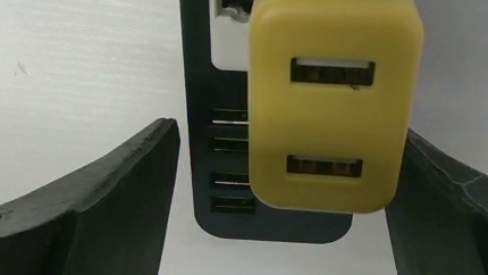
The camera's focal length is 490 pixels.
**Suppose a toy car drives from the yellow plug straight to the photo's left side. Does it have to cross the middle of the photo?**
yes

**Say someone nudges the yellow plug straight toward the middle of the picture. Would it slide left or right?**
left

